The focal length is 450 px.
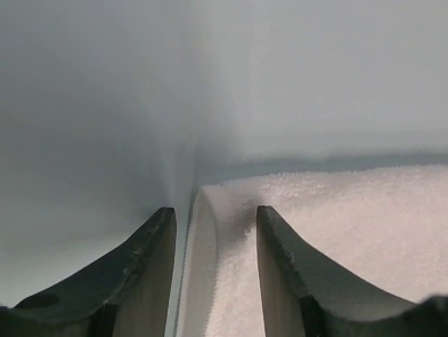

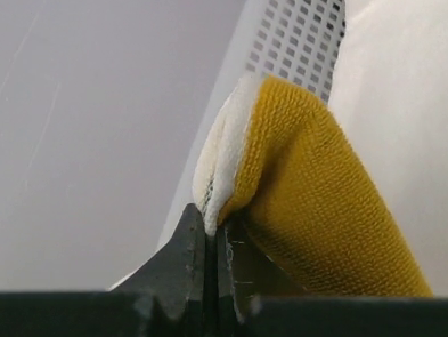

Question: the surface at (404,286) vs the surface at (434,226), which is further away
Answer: It would be the surface at (434,226).

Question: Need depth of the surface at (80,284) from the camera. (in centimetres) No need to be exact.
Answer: Its depth is about 32 centimetres.

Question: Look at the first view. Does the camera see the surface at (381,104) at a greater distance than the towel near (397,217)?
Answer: No

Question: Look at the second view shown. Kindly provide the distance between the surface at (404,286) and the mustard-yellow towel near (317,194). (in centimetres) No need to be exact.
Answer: Roughly 3 centimetres in a straight line.

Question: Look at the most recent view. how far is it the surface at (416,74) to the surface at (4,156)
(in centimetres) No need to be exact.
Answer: roughly 28 centimetres

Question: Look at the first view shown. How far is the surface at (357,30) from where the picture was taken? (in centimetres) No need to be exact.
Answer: About 16 centimetres.

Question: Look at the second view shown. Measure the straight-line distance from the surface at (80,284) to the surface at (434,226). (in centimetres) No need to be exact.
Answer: They're about 24 centimetres apart.

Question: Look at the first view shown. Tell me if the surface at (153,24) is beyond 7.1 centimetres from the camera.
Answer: Yes

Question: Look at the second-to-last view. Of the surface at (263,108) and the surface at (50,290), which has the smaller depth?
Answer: The surface at (50,290), by the look of it.

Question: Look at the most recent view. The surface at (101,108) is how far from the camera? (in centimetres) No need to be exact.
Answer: The depth is 33 centimetres.

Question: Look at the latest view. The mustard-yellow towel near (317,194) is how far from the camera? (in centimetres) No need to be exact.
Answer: About 12 centimetres.

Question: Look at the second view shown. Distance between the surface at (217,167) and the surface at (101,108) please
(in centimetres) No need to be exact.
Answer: Estimated: 24 centimetres.

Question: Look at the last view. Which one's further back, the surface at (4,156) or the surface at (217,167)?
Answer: The farther one is the surface at (4,156).

